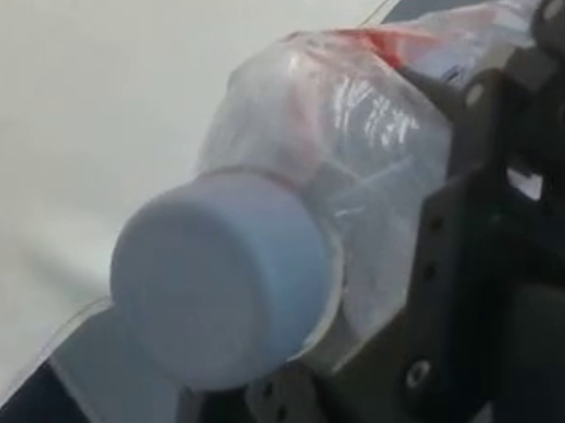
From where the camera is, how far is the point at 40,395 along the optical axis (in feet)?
4.80

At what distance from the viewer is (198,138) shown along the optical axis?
2.612 feet

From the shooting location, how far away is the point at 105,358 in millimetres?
1493

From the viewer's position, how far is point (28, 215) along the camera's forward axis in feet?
2.37

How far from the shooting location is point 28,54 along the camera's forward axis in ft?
1.94

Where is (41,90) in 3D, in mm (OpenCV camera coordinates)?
(-132, -66, 625)

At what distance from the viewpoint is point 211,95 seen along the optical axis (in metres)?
0.76

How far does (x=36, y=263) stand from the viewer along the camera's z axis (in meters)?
0.78

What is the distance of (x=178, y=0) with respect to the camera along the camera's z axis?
0.65 metres

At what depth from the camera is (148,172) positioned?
78.5 cm
